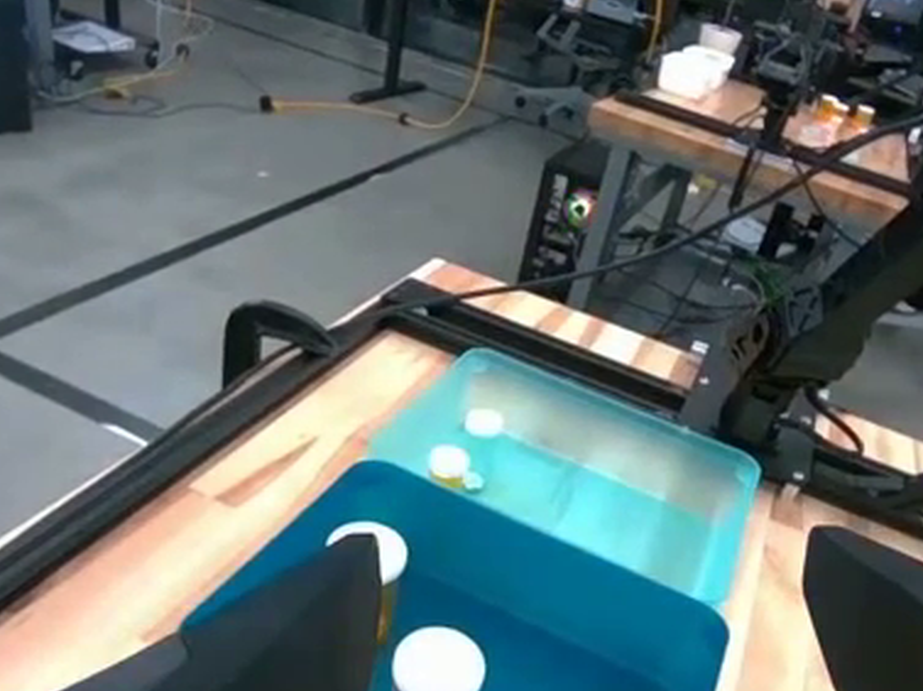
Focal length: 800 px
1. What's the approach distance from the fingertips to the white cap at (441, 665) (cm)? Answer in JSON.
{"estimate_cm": 23.8}
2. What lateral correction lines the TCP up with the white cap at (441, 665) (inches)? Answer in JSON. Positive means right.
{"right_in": -1.9}
